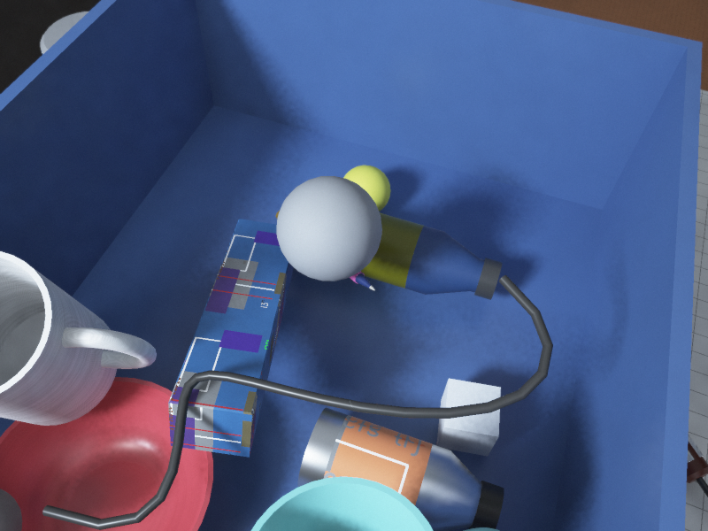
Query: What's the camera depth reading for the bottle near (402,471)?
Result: 373 millimeters
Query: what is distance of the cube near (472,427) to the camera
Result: 407 millimeters
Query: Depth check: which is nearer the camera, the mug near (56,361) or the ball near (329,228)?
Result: the mug
